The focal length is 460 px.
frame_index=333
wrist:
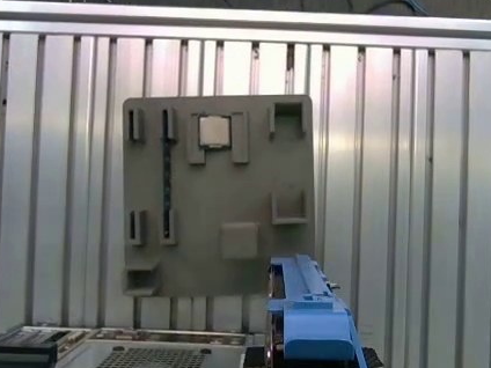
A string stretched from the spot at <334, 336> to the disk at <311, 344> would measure 0.7 centimeters.
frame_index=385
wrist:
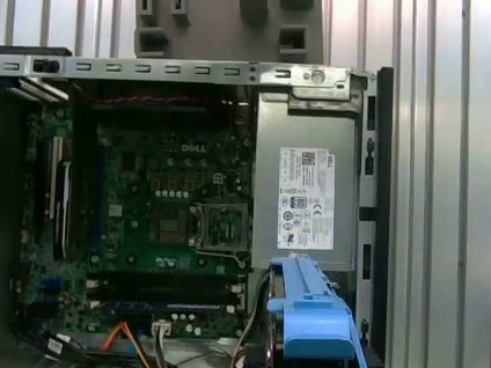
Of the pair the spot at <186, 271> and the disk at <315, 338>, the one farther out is the spot at <186, 271>.
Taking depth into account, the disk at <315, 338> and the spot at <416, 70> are 46.7 centimeters apart.
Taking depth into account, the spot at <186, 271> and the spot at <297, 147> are 20.9 centimeters apart.
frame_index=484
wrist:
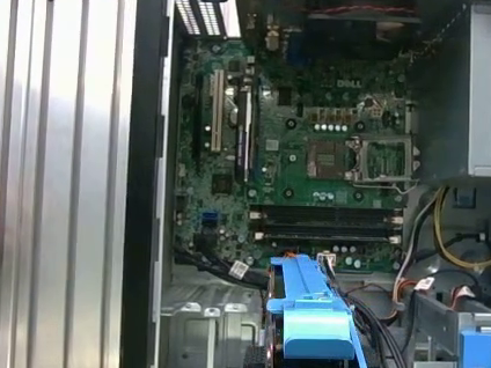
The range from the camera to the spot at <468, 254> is 48.1 centimeters.
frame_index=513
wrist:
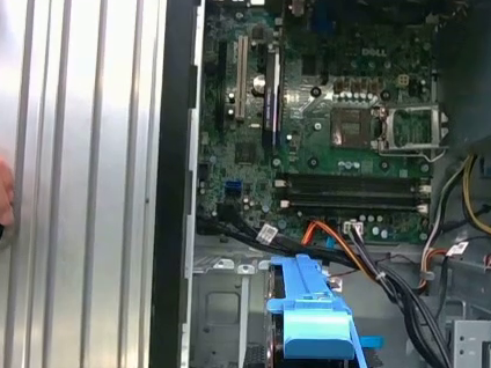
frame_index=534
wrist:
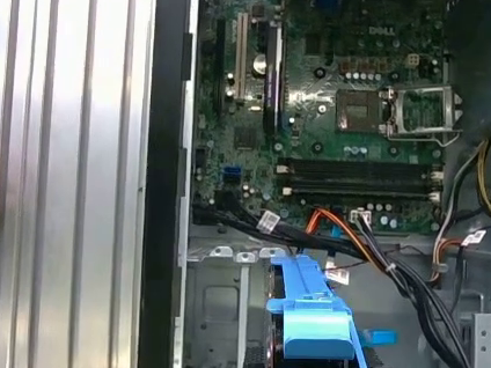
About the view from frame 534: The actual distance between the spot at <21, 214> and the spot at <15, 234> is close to 2.0 centimeters.
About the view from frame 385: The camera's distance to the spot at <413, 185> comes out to 50.7 centimeters.
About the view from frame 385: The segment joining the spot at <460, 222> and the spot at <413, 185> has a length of 6.7 centimeters.
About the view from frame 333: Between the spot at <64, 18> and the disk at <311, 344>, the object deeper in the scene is the spot at <64, 18>.
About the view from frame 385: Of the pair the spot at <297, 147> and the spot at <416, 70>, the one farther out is the spot at <416, 70>.
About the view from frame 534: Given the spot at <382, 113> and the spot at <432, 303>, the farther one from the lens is the spot at <382, 113>.
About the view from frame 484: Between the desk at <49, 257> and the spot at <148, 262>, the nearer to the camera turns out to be the spot at <148, 262>.
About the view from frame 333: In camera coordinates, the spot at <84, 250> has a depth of 51.9 centimeters.
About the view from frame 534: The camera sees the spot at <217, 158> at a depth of 44.9 centimeters.
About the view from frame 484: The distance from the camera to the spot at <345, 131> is 48.8 centimeters.
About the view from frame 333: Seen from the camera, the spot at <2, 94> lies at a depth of 53.7 centimeters.
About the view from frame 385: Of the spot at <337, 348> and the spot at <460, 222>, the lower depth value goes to the spot at <337, 348>.
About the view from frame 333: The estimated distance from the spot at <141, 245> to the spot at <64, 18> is 27.3 centimeters.
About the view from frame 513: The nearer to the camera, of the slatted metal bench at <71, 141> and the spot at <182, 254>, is the spot at <182, 254>.
